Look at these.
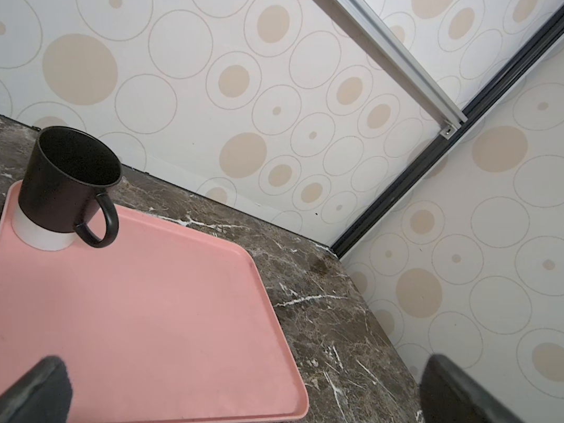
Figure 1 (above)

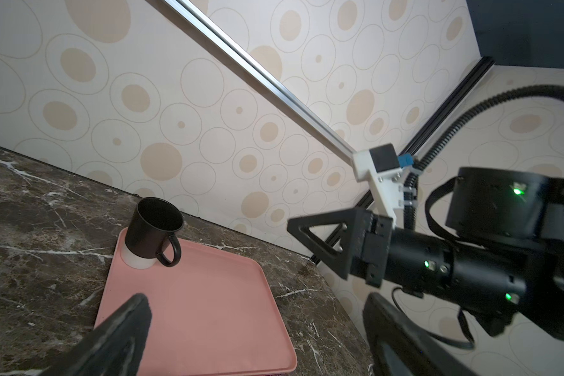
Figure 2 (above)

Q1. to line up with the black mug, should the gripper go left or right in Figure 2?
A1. left

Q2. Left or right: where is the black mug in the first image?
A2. left

